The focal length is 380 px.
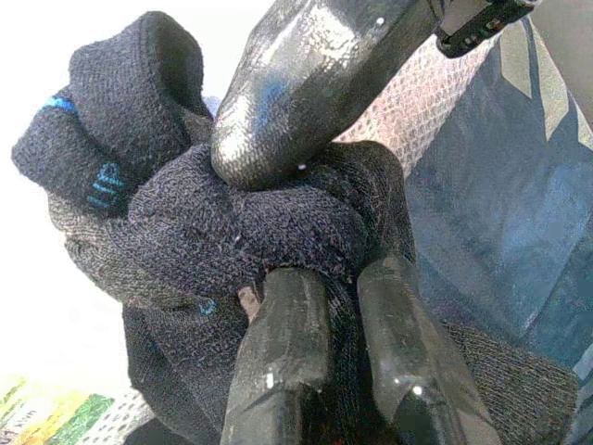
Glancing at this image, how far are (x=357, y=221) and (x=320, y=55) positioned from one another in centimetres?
3.6

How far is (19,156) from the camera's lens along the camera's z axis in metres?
0.078

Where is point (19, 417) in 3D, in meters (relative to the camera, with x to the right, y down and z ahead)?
(-0.123, 0.087, 0.166)

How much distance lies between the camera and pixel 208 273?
3.10 inches

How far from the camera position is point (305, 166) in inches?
3.27

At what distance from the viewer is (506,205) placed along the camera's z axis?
0.311 meters

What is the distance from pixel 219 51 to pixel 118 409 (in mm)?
180

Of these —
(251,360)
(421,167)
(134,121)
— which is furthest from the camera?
(421,167)

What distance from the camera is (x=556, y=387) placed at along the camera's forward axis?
0.272ft

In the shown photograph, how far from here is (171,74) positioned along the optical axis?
9.1 cm

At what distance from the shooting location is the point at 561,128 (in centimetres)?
34.2

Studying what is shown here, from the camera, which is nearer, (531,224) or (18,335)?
(18,335)

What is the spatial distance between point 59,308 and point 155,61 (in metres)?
0.122

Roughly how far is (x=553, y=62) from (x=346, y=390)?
1.258 feet

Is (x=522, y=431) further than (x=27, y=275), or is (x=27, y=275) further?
(x=27, y=275)

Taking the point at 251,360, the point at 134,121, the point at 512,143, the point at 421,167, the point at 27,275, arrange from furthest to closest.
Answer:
the point at 512,143
the point at 421,167
the point at 27,275
the point at 134,121
the point at 251,360

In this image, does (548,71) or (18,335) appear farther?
(548,71)

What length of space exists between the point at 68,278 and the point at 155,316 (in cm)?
8.1

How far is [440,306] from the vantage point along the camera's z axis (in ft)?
0.936

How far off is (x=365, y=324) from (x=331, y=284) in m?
0.013

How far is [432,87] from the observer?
23.5 cm

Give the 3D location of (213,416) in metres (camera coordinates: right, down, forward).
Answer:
(-0.024, 0.056, 0.108)

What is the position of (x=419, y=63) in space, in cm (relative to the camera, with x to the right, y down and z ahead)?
(7.2, -9.3, 22.4)
